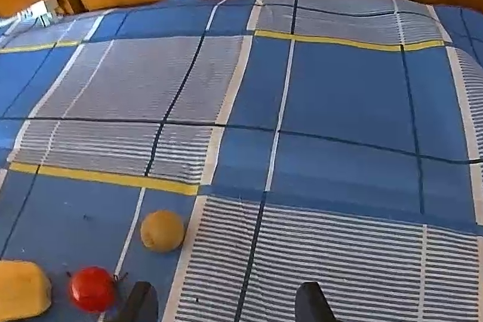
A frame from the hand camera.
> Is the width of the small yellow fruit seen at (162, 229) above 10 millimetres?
yes
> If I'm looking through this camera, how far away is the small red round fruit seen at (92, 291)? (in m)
0.182 metres
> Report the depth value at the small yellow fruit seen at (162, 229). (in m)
0.197 metres
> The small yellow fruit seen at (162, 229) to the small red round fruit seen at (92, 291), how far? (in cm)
5.1 centimetres
